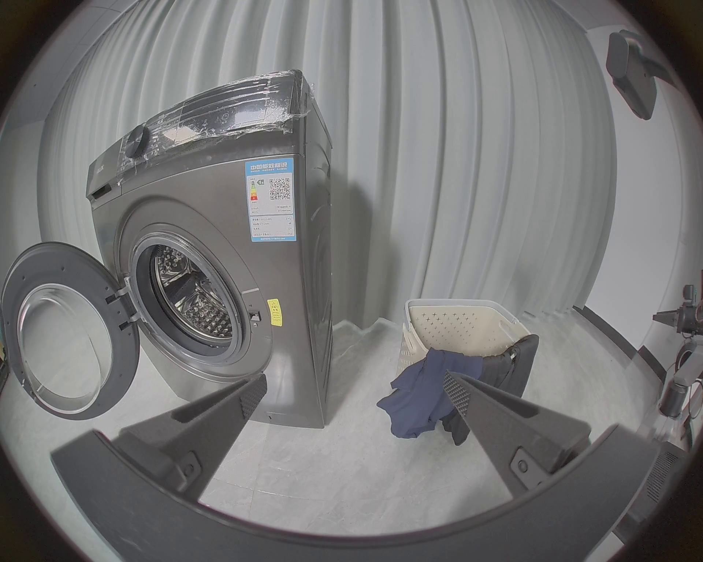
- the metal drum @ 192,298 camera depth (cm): 56.7
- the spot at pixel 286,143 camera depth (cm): 19.7
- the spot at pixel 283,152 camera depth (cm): 20.2
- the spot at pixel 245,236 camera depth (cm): 24.9
